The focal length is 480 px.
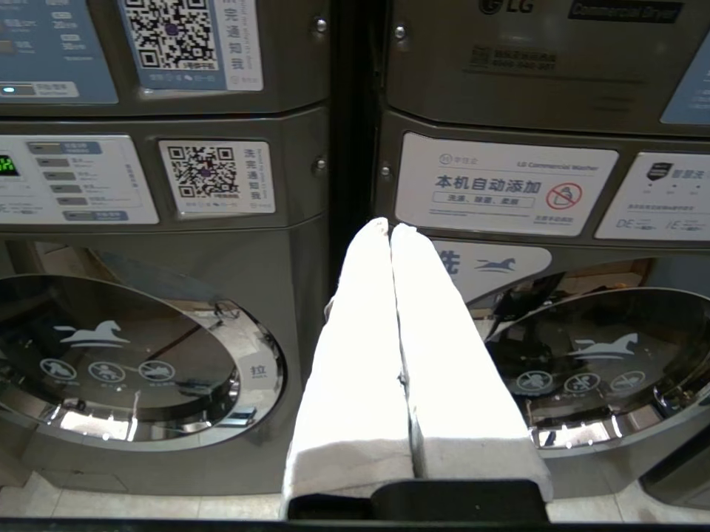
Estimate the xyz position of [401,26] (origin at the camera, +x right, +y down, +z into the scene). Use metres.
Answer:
(0.036, -0.186, 0.376)

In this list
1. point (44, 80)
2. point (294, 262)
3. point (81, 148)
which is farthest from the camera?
point (294, 262)

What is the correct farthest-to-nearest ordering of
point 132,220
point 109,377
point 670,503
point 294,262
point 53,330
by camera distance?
point 670,503 > point 109,377 > point 53,330 > point 294,262 > point 132,220

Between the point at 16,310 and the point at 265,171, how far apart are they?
42.7cm

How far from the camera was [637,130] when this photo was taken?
41.4 cm

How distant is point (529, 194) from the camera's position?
0.469 m

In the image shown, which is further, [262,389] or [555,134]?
[262,389]

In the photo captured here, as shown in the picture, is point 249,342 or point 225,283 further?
point 249,342

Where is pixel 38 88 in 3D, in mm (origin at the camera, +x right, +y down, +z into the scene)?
(-252, -142, 380)

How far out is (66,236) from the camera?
0.499m

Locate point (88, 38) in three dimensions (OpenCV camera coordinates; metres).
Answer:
(-0.198, -0.169, 0.354)

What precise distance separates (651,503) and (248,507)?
961 millimetres

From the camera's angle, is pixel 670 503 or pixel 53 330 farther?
pixel 670 503

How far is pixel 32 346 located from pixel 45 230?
11.17 inches

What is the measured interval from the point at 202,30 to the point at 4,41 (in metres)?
0.147

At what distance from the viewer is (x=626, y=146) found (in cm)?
42.7

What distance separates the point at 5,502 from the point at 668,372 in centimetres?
140.0

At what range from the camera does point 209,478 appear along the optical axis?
1.027 meters

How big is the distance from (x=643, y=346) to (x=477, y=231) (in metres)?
0.371

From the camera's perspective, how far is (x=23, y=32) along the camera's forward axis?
349 mm

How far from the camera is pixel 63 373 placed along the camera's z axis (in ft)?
2.396

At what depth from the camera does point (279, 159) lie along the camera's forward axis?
1.488 ft

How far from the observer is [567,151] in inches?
17.02
